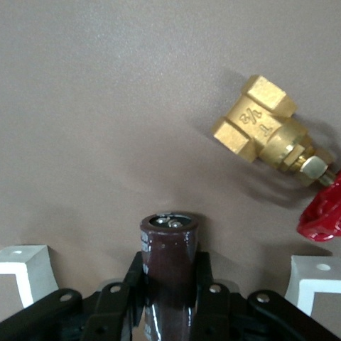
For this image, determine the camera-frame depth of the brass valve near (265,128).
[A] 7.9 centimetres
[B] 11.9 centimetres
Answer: [B] 11.9 centimetres
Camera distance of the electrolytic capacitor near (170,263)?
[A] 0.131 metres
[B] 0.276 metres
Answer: [A] 0.131 metres
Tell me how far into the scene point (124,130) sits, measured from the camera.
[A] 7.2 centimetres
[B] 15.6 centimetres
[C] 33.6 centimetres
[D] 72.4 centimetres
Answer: [B] 15.6 centimetres
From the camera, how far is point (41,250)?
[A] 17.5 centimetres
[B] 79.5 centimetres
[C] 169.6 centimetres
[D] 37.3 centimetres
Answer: [A] 17.5 centimetres
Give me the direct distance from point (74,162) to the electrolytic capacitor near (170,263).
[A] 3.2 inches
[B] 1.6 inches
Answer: [A] 3.2 inches
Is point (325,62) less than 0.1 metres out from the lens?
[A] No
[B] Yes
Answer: [A] No
